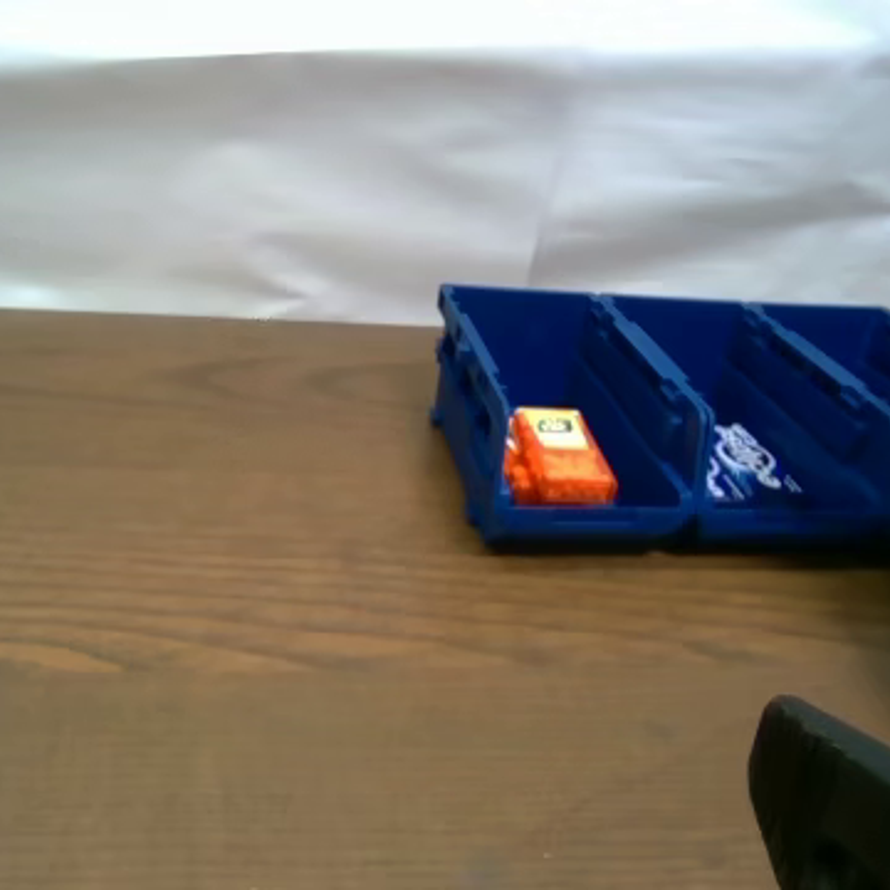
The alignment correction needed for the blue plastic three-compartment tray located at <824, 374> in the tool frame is 231 mm to the right and 81 mm down.
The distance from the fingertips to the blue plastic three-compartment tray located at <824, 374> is 419 mm.
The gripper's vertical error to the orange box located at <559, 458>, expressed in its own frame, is 106 mm down.
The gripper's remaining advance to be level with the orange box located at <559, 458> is 283 mm.
